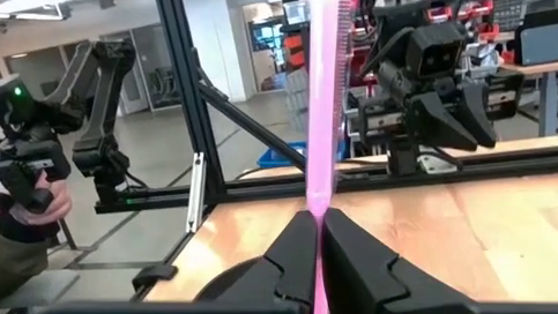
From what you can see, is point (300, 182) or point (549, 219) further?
point (300, 182)

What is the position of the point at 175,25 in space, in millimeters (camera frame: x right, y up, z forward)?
(-179, 225, 642)

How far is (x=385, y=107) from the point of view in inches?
16.87

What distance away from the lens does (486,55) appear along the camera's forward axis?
6.593 ft

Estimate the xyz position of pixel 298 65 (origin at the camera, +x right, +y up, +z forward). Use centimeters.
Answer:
(14.9, 70.5, 288.3)

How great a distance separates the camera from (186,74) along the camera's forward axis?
0.660m

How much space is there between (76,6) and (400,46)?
17.372ft

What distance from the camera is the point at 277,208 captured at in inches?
25.97

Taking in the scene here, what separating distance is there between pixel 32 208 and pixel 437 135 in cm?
57.3

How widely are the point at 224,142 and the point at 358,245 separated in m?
4.337

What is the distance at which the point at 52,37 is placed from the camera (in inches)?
183.68

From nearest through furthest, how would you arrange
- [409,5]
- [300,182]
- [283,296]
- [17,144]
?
1. [283,296]
2. [409,5]
3. [17,144]
4. [300,182]

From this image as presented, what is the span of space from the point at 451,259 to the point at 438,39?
0.248 metres

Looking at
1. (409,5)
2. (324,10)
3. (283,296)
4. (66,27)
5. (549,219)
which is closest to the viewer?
(283,296)

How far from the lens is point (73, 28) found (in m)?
4.700

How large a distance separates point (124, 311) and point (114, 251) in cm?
69.6

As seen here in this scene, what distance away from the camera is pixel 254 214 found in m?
0.656

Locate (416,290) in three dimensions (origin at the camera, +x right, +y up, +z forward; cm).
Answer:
(2.2, -2.2, 6.1)

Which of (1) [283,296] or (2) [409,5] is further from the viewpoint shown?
(2) [409,5]

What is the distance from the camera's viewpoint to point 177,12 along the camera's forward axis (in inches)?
25.28

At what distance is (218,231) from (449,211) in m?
0.358

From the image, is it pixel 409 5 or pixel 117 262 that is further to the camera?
pixel 117 262

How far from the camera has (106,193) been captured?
2.544 feet
